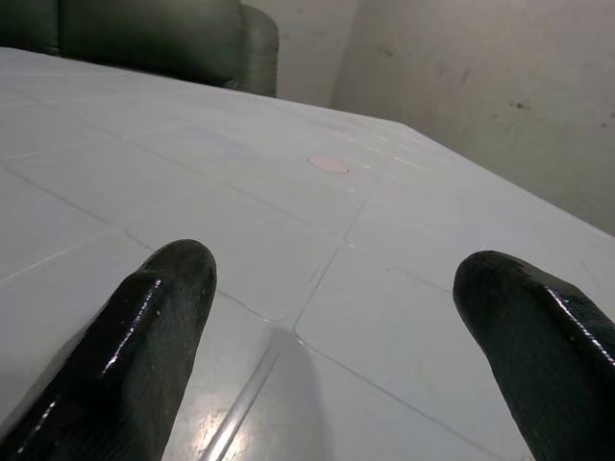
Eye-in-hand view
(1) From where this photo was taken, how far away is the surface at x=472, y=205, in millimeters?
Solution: 461 millimetres from the camera.
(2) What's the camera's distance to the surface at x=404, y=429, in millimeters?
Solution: I'd estimate 153 millimetres.
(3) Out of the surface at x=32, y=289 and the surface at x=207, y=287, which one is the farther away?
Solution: That would be the surface at x=32, y=289.
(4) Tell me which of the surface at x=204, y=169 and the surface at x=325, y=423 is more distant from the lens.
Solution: The surface at x=204, y=169 is the farther one.
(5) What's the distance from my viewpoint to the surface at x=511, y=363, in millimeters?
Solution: 80 millimetres, roughly.
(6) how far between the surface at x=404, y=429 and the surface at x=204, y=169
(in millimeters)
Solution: Looks like 260 millimetres.
